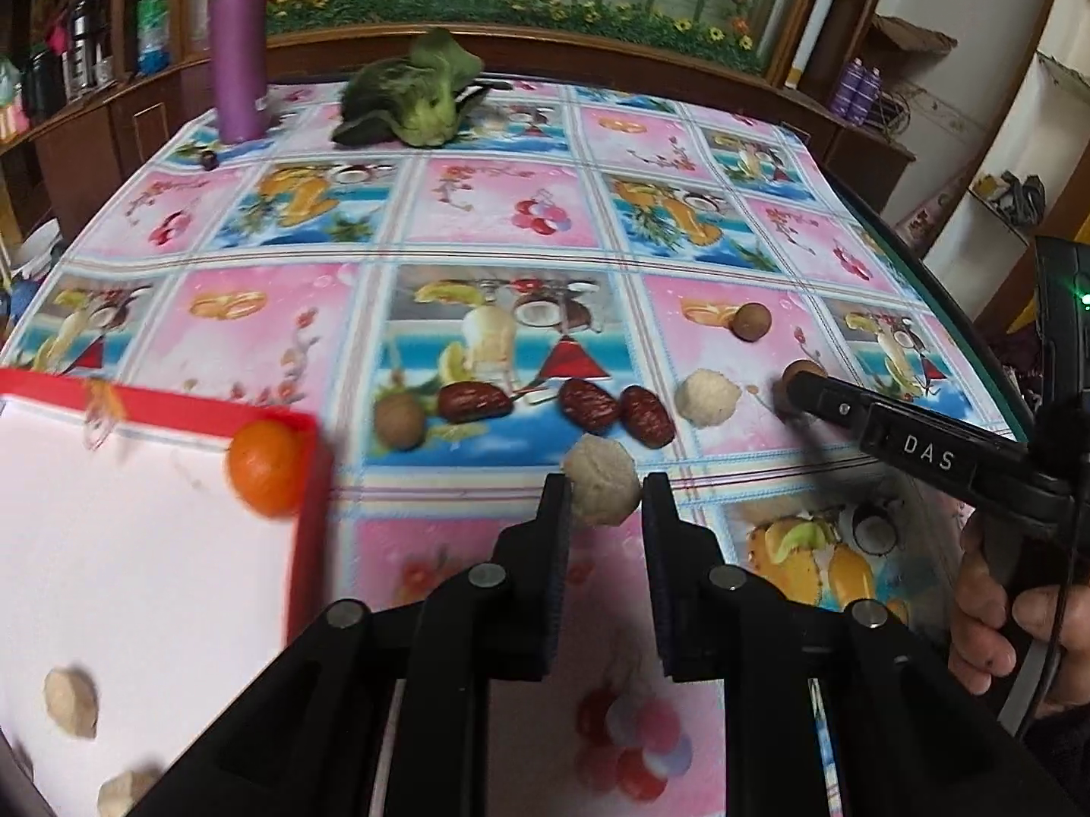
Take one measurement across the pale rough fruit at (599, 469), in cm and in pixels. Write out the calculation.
Actual size ≈ 2.6 cm
Edge pixels: (592, 435), (612, 526)
Size in the image = √((612 - 592)² + (526 - 435)²) = 93 px
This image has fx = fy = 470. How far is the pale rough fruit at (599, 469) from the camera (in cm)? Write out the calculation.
Distance = focal length · actual size / size in the image = 470 · 2.6 / 93 = 13.1 cm
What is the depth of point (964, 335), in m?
0.371
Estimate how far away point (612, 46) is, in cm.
102.1
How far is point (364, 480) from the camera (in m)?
0.160
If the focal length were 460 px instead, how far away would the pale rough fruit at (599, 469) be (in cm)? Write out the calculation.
Distance = focal length · actual size / size in the image = 460 · 2.6 / 93 = 12.9 cm
